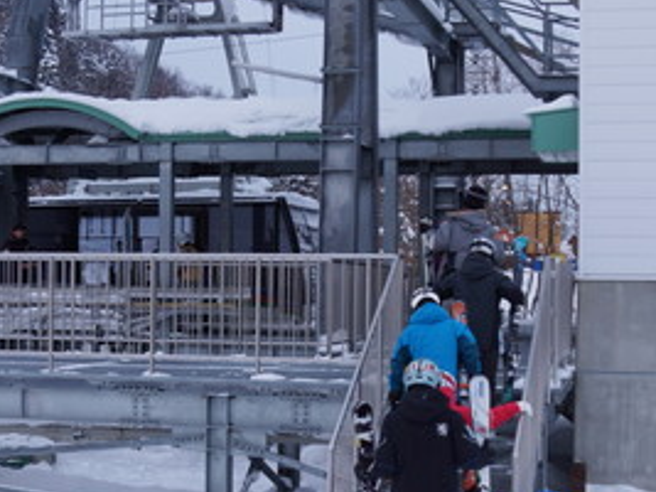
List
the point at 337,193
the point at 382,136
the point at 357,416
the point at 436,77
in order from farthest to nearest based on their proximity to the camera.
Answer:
the point at 436,77, the point at 382,136, the point at 337,193, the point at 357,416

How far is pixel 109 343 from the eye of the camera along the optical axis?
12270 millimetres

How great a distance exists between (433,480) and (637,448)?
5.01 metres

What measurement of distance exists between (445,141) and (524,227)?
14.9 m

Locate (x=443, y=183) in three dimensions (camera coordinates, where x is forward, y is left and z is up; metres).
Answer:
(20.99, -1.90, 1.03)

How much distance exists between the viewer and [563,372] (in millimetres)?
12304

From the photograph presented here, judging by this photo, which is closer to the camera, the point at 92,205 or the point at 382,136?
the point at 382,136

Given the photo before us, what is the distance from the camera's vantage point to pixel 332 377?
36.9ft

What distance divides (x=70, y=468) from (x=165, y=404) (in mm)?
6166

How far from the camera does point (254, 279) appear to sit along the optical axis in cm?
1162

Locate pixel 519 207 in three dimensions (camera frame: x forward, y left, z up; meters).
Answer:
(46.20, -6.93, 1.36)

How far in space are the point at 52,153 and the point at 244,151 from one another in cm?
322

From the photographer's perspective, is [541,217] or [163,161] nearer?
[163,161]

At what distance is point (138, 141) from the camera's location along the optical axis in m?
20.1

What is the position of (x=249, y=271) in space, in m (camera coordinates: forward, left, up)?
(11.80, 0.73, -0.24)

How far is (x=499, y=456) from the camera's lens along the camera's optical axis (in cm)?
1010

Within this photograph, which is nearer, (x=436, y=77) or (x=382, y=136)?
(x=382, y=136)

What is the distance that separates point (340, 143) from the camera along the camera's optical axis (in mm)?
15241

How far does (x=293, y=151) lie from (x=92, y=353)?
7997mm

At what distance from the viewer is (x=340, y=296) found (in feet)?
37.2

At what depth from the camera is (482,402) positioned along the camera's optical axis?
27.7ft

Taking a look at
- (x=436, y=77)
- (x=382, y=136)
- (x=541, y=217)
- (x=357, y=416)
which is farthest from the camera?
(x=541, y=217)

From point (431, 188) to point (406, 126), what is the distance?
2.51m
